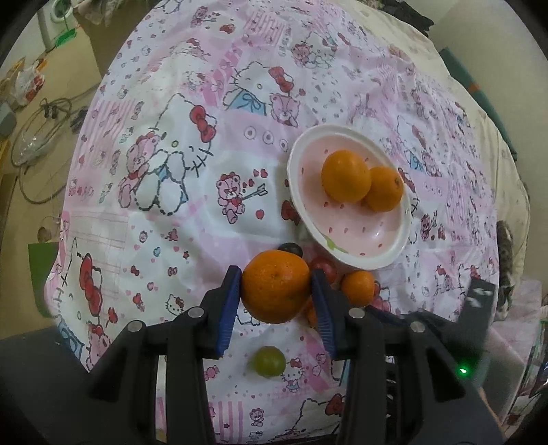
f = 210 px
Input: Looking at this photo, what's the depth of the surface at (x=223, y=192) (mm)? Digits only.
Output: 203
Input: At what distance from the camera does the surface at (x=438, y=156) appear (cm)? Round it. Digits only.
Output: 35
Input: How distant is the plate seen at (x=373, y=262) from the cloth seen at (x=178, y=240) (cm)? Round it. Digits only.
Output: 21
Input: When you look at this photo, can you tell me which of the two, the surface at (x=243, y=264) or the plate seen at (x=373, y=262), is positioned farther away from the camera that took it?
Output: plate seen at (x=373, y=262)
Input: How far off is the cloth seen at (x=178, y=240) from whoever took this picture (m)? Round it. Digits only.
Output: 0.17
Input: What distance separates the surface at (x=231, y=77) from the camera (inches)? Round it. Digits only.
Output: 10
